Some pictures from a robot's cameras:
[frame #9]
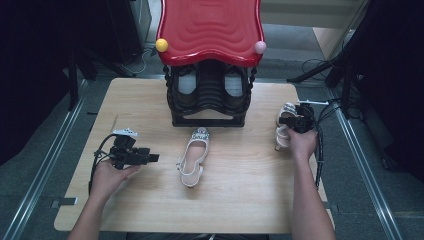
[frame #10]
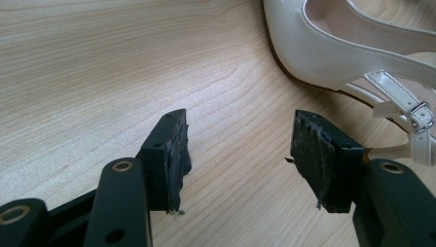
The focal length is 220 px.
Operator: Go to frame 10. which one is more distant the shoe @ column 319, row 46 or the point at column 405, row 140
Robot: point at column 405, row 140
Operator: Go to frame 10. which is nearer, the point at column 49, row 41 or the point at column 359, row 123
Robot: point at column 49, row 41
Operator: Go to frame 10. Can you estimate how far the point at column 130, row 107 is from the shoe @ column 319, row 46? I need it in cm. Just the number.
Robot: 13.5
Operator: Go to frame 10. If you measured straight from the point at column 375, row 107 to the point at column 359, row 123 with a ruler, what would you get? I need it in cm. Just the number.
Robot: 6.7
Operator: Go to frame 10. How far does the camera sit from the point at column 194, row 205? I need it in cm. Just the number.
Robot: 12.8
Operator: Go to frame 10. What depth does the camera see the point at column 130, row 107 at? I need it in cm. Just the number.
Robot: 13.4
